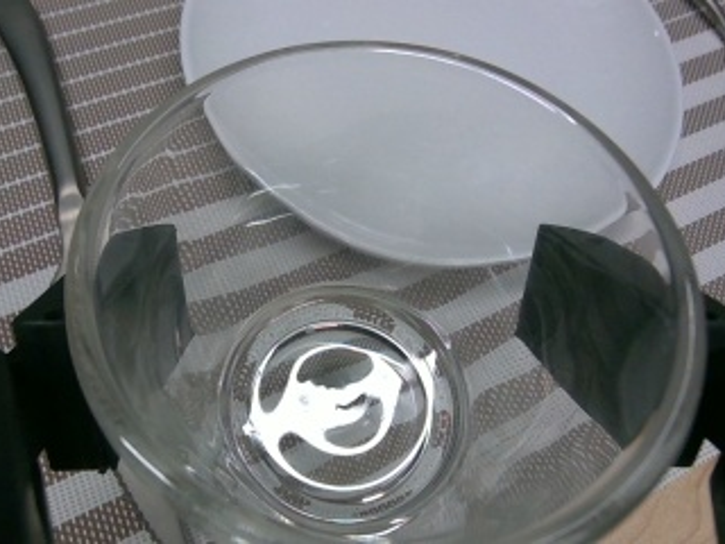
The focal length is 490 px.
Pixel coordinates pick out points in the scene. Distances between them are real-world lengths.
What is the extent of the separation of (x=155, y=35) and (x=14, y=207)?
0.093m

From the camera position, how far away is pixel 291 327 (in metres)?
0.161

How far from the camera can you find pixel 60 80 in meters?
0.184

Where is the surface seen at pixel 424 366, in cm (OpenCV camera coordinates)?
(2.0, 3.0, 16.1)

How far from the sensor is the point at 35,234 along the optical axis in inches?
6.35

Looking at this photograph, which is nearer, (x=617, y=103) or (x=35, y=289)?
(x=35, y=289)

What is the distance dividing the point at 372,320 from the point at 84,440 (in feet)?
0.337

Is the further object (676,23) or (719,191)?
(676,23)

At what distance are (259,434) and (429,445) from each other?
0.167 feet

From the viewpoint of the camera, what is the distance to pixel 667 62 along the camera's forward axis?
210 millimetres

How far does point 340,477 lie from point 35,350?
0.314 ft

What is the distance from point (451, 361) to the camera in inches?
6.33

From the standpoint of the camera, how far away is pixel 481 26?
0.720ft

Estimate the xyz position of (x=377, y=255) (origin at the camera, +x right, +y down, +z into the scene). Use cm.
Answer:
(0.4, -0.6, 16.5)

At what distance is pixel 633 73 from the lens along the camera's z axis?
0.211 meters

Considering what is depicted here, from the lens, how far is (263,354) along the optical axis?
6.12 inches

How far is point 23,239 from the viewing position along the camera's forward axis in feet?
0.525

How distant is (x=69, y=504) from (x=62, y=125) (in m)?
0.130

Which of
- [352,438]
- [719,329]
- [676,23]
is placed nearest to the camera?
[719,329]

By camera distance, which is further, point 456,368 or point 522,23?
point 522,23

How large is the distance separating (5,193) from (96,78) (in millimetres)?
59

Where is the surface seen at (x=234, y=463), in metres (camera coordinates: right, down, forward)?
(-0.036, 0.054, 0.135)

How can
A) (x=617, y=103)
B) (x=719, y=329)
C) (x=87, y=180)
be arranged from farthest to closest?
(x=617, y=103), (x=87, y=180), (x=719, y=329)
